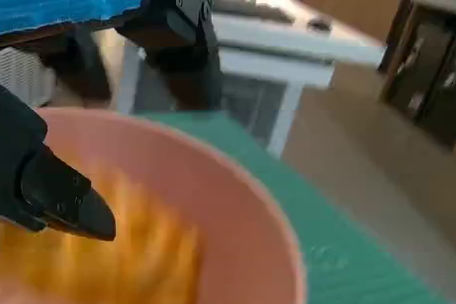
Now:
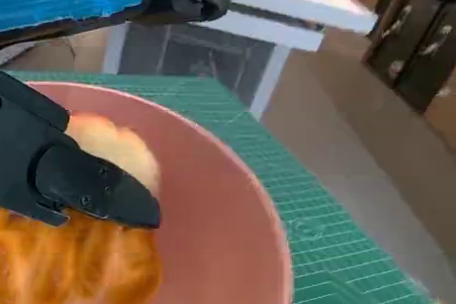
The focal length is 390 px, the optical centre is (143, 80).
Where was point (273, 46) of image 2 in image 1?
[285, 86]
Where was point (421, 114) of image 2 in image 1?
[450, 149]
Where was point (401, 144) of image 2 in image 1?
[432, 181]
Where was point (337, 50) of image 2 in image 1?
[352, 90]
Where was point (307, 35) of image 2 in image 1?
[316, 70]
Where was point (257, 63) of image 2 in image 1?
[270, 106]
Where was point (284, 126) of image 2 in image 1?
[305, 169]
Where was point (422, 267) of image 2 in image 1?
out of view
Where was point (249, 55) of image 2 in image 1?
[262, 98]
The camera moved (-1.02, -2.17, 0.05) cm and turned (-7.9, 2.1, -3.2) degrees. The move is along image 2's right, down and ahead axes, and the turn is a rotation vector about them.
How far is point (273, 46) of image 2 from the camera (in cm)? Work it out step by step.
In image 1: (285, 86)
Lens distortion: small
Without the rotation = (285, 86) rotated by (7.9, -2.1, 3.2) degrees = (271, 40)
Shift in y = 40 - 46 = -6 px, too small to triangulate
Depth by eye ≈ 135.4 cm
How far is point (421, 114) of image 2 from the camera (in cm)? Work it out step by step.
In image 1: (450, 149)
Lens distortion: too large to triangulate
Depth by eye ≈ 233.3 cm
